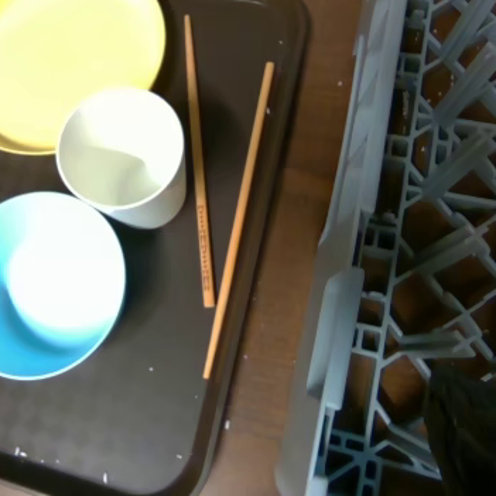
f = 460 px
1. A hand reaching in from which edge of the photo is more likely to knock the cup, left or right?
[A] right
[B] left
B
2. If this photo were flipped vertically, which side would the cup be on, left or right?
[A] left
[B] right
A
3. If a crop mistakenly cut the part of the black tray near column 119, row 418 out of the photo, which half was kept, left or right?
[A] left
[B] right
B
4. Panning which way, right or left, would be a mistake if you want the black tray near column 119, row 418 centred in the shot?
[A] left
[B] right
B
